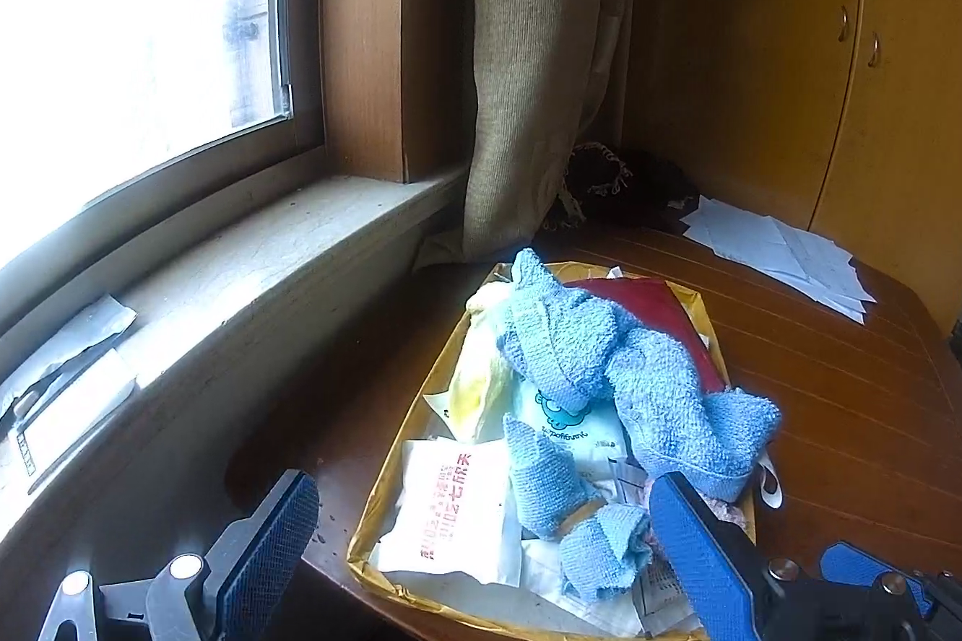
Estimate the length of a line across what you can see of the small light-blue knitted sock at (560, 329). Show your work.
True span ~ 5.5 cm
Opposite edges: (528, 379), (585, 290)
Span in the image = sqrt((585 - 528)**2 + (379 - 290)**2) = 106 px
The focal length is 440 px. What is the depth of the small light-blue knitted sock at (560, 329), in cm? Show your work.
Depth = focal length * true span / span in the image = 440 * 5.5 / 106 = 22.8 cm
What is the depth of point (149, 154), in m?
0.25
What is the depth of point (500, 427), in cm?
23.7
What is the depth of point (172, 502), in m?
0.21
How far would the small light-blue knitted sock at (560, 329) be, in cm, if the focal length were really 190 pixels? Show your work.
Depth = focal length * true span / span in the image = 190 * 5.5 / 106 = 9.9 cm
